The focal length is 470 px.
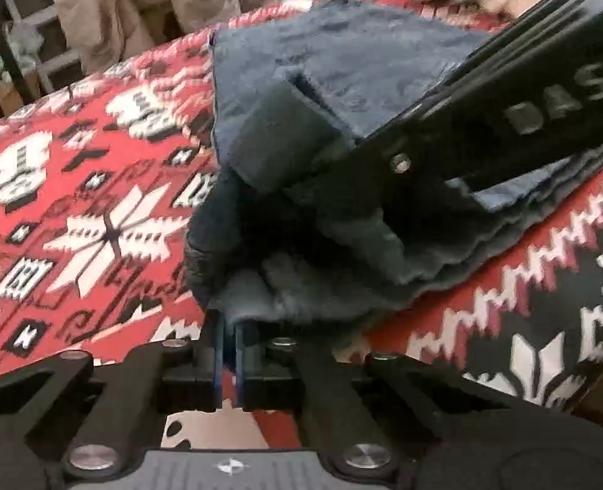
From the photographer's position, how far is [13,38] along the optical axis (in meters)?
1.407

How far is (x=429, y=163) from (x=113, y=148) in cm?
29.5

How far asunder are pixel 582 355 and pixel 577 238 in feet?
0.212

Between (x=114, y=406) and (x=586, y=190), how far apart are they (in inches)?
9.80

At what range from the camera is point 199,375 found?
97 mm

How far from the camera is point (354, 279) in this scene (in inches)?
6.52

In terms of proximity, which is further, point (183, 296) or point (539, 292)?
point (183, 296)

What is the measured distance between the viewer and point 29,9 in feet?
4.710

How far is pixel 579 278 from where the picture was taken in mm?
185

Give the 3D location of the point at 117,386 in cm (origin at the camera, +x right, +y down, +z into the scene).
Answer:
(-3.4, 2.7, 7.9)

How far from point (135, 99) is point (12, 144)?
0.144m

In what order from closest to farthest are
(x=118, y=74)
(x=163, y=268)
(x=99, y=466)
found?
1. (x=99, y=466)
2. (x=163, y=268)
3. (x=118, y=74)

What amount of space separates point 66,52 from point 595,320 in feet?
6.422

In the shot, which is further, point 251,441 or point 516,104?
point 251,441

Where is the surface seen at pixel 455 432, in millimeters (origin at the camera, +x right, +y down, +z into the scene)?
(26, 31, 69)

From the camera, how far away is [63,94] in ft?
1.567

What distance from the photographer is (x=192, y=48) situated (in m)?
0.499

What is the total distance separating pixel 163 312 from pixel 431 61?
0.831 ft

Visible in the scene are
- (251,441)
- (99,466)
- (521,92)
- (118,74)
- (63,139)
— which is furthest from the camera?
(118,74)

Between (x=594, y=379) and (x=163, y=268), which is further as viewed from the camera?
(x=163, y=268)

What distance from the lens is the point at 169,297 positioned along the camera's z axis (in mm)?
221

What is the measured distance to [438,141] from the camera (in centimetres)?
12.7

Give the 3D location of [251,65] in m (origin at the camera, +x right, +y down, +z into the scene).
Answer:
(-0.038, -0.144, 0.352)
